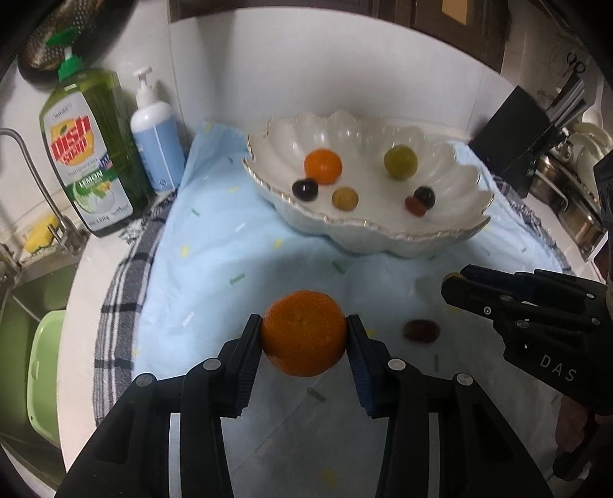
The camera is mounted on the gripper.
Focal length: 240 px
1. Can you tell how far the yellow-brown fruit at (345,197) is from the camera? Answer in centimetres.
The yellow-brown fruit at (345,197) sits about 23.6 centimetres away.
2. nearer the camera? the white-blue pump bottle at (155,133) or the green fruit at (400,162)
Going with the white-blue pump bottle.
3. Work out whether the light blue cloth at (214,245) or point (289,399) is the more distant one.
The more distant is the light blue cloth at (214,245).
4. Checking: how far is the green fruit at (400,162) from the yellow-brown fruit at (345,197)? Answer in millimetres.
The distance is about 114 millimetres.
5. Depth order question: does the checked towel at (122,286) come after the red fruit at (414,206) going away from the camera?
nope
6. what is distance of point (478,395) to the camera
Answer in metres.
Depth: 0.053 metres.
